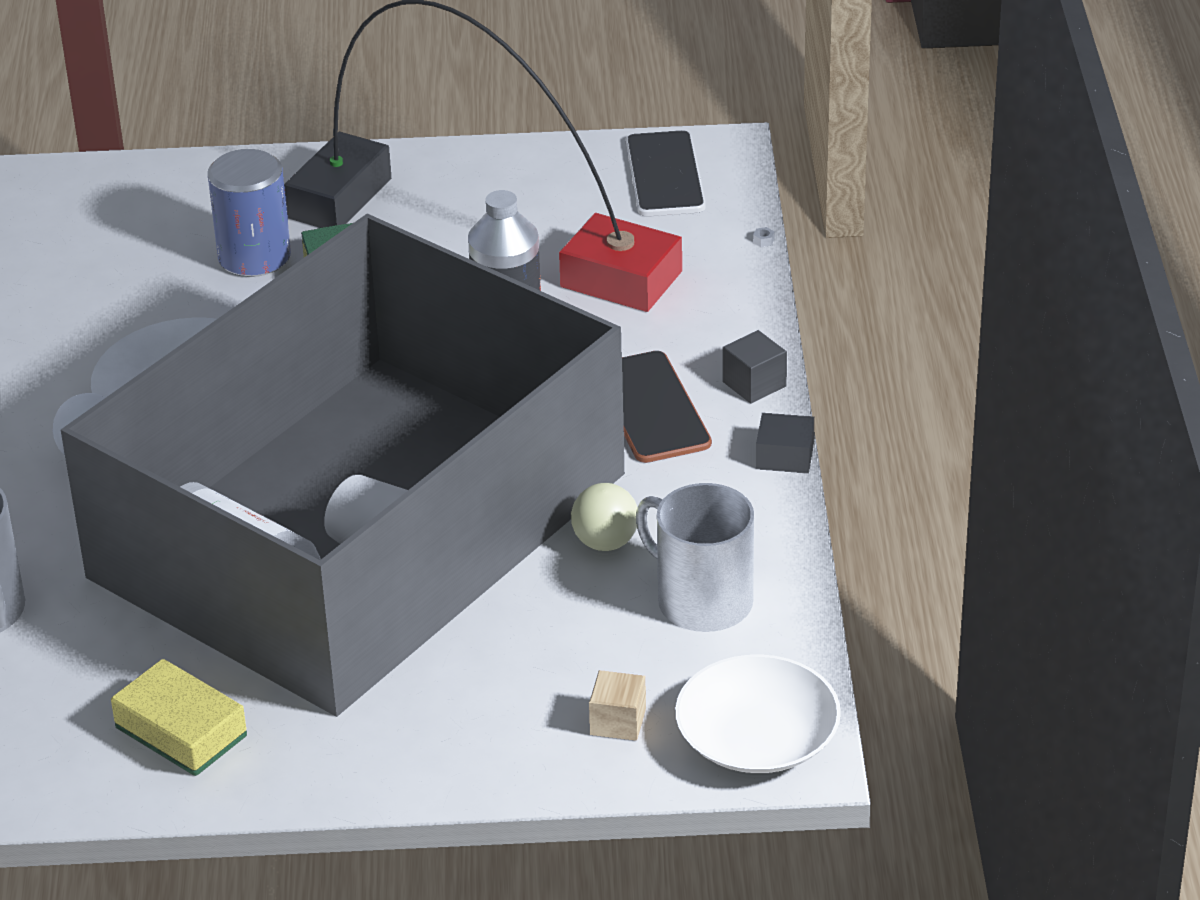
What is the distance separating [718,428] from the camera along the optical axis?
2.958 m

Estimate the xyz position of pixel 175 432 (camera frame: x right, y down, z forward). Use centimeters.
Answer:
(-38.1, -1.6, 283.1)

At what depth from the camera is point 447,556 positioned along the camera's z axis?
8.901 feet

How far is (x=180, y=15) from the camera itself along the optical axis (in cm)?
529.2

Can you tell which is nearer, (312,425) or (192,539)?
(192,539)

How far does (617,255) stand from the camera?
121.98 inches

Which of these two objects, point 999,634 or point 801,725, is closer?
point 801,725

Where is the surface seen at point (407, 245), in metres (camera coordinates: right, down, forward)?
(-0.179, -0.190, 2.926)

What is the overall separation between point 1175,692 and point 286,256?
1083mm

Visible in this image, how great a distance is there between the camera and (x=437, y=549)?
269.6 cm

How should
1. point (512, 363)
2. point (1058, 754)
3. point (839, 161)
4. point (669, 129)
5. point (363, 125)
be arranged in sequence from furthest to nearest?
1. point (363, 125)
2. point (839, 161)
3. point (669, 129)
4. point (1058, 754)
5. point (512, 363)

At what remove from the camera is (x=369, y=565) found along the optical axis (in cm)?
261.9

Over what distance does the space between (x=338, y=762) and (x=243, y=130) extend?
2.534 meters

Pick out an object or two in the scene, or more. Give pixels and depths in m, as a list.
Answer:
- nut (763, 237): 3.177 m
- phone (665, 173): 3.274 m

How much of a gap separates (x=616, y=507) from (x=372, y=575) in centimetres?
26.5

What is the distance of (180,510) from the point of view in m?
2.653

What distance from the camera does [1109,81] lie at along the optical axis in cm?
506.5

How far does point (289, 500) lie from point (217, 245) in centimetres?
38.5
